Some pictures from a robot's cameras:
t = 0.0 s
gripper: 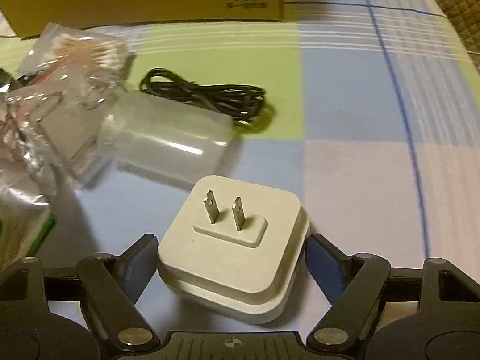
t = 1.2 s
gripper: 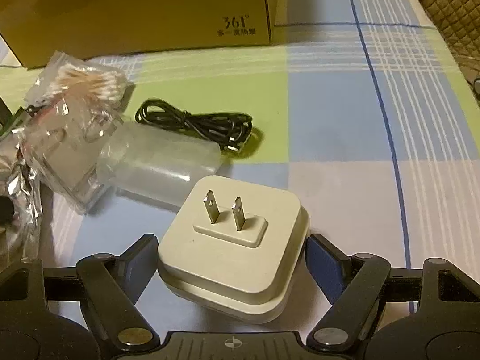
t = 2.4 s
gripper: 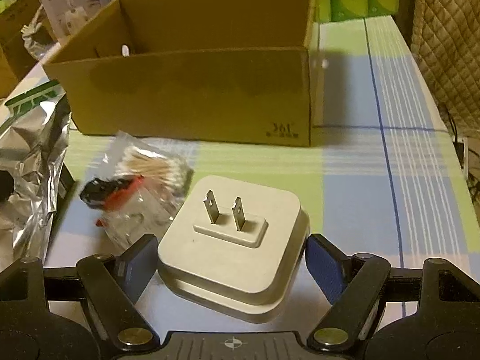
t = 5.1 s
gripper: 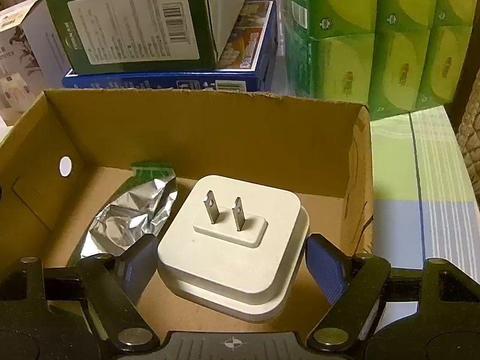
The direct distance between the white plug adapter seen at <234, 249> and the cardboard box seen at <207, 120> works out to 19.4 centimeters.
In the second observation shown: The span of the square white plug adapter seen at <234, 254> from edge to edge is 5.3 centimeters.
